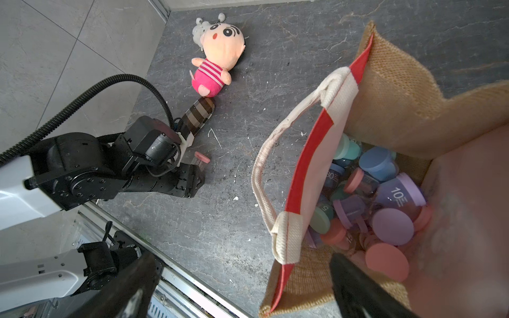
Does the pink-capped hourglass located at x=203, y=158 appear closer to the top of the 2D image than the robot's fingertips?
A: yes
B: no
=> A
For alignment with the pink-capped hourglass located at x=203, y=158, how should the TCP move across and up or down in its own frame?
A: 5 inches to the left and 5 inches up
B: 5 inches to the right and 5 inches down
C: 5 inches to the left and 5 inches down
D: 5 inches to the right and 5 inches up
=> C
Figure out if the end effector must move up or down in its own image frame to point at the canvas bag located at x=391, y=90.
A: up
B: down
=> A
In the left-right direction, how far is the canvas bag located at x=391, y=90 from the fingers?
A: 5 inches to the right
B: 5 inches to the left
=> A
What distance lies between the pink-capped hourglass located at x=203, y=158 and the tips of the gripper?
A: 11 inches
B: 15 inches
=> B
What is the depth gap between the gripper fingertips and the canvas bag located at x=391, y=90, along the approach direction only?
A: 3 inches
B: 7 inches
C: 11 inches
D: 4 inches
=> D
